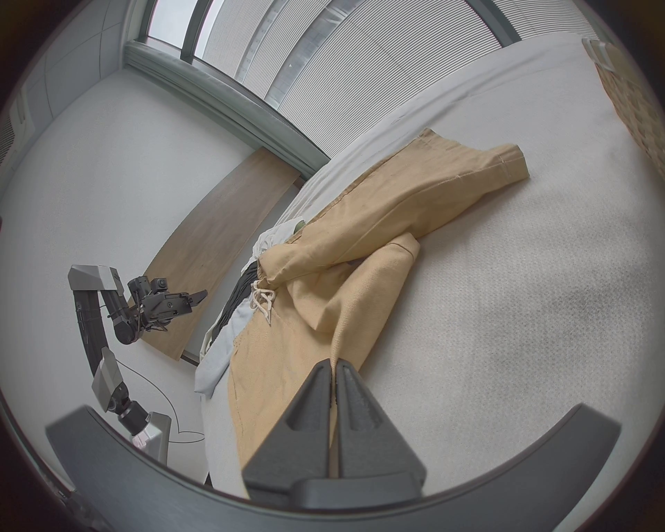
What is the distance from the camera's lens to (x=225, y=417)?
0.732ft

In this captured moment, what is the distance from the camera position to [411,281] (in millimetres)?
124

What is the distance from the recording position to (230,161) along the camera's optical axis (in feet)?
3.55

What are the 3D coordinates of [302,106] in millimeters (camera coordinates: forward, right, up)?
(970, -202, 1108)

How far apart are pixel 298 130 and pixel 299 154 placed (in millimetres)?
205

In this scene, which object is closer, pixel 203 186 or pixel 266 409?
pixel 266 409

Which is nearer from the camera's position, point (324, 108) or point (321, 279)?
point (321, 279)

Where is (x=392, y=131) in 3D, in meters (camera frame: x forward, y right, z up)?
(0.394, 0.163, 0.360)

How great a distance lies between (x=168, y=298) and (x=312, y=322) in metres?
0.38

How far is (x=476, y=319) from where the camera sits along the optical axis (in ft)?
0.25

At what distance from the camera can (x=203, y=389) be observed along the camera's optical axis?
327 millimetres

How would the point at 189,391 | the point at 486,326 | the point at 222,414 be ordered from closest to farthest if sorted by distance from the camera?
the point at 486,326 < the point at 222,414 < the point at 189,391

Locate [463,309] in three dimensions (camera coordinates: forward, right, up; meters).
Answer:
(0.084, 0.073, -0.023)

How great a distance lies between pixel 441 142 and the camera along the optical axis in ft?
0.62

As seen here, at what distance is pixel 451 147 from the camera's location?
165 mm

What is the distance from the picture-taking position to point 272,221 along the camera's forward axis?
1.18 meters

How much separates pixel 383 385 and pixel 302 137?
1.42 m

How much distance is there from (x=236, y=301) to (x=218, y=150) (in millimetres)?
1231

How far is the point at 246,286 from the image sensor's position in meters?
0.50

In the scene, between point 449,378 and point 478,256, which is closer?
point 449,378

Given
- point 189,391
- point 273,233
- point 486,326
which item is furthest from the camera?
point 189,391

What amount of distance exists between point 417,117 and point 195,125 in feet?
5.13

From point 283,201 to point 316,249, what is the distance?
1.24 m
